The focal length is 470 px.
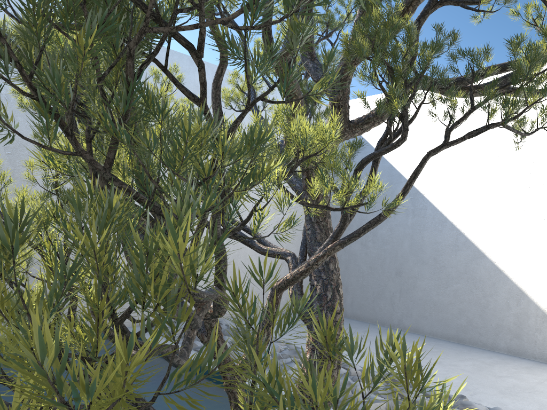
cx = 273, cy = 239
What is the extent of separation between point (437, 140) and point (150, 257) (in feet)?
17.4

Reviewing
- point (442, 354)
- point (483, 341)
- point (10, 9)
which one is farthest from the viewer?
point (483, 341)

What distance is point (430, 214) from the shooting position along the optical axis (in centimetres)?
513

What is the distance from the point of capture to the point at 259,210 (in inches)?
23.6

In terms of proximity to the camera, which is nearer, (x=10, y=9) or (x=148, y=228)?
(x=148, y=228)

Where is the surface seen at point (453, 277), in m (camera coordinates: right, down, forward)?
(1.87, 0.40, 4.91)

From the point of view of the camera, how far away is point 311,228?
207 centimetres

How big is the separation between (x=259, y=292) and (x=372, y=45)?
14.9 ft

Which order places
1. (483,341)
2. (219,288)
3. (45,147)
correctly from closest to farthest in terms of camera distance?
(45,147), (219,288), (483,341)

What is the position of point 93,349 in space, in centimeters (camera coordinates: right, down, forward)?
(-12, 7, 31)

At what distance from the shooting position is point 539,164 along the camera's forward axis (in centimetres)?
434

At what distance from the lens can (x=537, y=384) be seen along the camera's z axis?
11.7 feet

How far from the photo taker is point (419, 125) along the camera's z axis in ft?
17.3

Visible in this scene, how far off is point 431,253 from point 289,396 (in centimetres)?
515

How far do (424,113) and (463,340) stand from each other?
2.47 metres

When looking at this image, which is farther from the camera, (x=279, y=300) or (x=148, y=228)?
(x=279, y=300)

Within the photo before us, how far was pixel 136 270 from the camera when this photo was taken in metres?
0.26

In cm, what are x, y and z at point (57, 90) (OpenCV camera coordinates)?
(-18, -13, 40)

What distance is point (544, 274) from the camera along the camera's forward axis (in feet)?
14.0

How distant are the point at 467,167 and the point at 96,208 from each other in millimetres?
5004

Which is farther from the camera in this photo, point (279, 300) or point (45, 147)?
point (279, 300)

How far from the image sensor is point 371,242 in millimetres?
5688

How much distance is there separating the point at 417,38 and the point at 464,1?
183mm
